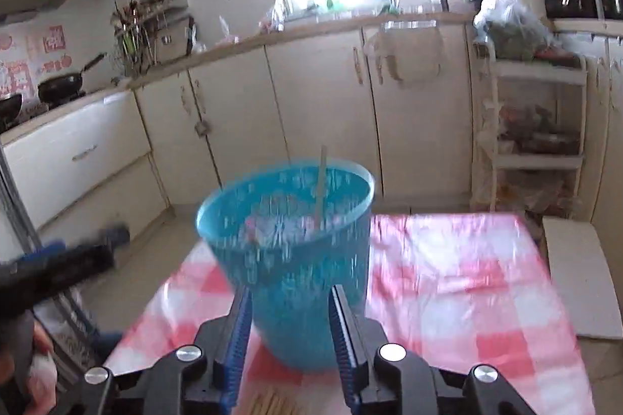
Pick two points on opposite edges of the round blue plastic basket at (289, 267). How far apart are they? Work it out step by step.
Actual size ≈ 18.0 cm
Edges: (274, 355), (288, 166)
Apparent size = √((288 − 274)² + (355 − 166)²) = 190 px
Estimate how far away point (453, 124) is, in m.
1.05
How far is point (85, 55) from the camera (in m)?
1.54
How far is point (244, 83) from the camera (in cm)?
118.1
